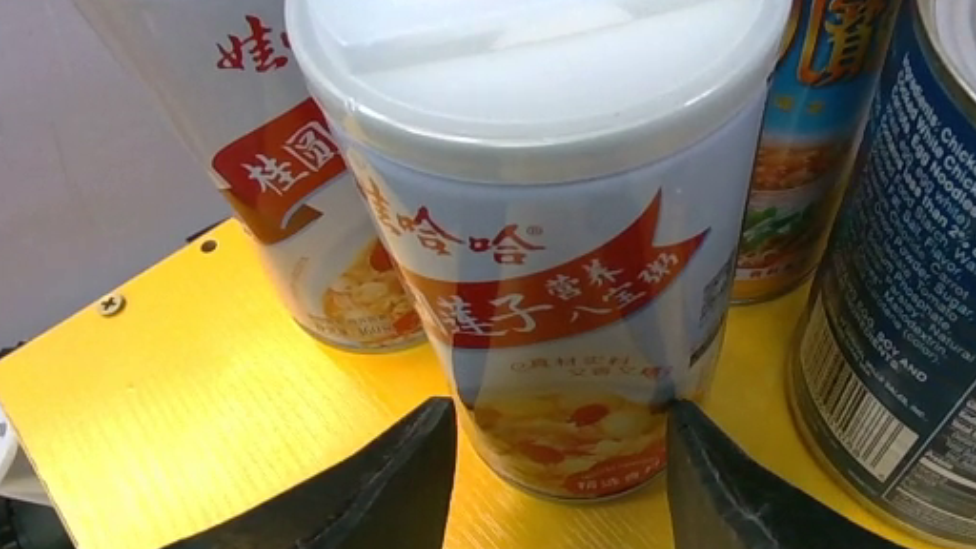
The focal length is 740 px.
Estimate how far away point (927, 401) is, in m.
0.131
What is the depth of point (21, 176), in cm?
55.4
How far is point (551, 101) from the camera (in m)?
0.080
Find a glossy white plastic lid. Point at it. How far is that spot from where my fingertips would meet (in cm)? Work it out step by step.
Where the fingertips would meet: pixel (559, 418), depth ≈ 14.9 cm
Glossy white plastic lid: pixel (534, 25), depth ≈ 8.5 cm
Forward = object depth − fingertip depth = 8.5 − 14.9 = -6.4 cm
Right of the fingertips ≈ 0.0 cm
Down from the fingertips ≈ -5.4 cm
Total distance = √(forward² + right² + down²) = √((-6.4)² + 0.0² + (-5.4)²) = 8.4 cm
